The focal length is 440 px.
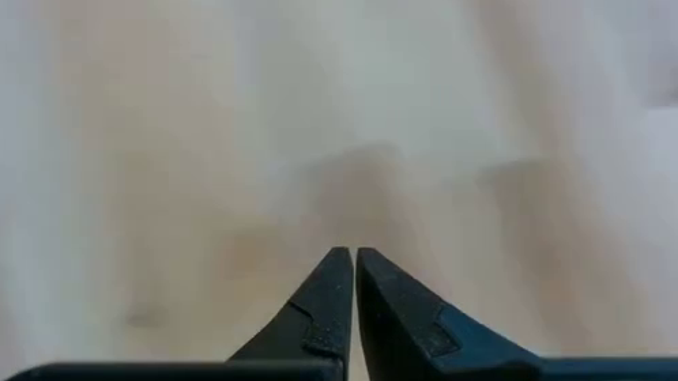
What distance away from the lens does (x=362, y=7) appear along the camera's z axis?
0.481 feet

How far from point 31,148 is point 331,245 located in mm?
108

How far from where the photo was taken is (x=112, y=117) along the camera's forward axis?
14.6 cm

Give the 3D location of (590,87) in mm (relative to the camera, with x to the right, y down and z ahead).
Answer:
(79, -32, 143)

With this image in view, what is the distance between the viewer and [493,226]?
14.2 cm

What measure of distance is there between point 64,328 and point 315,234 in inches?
3.55

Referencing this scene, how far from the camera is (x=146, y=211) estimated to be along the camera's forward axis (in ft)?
0.474

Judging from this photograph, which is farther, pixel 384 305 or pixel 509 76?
pixel 509 76

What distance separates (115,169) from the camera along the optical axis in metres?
0.145

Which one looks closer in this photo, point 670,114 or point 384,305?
point 384,305

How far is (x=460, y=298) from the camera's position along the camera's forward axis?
0.461 feet

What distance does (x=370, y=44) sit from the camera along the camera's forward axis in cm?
14.6

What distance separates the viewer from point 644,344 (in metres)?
0.138

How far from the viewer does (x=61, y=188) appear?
146 millimetres

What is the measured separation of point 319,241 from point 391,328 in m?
0.069

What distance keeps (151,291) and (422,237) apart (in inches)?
3.56

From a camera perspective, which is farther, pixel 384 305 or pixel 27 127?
pixel 27 127

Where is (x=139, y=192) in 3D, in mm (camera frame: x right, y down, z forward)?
(-67, 1, 145)

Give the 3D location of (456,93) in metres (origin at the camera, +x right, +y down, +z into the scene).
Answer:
(0.038, -0.031, 0.144)

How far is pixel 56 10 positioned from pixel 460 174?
14.8 cm

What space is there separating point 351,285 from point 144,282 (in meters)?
0.089
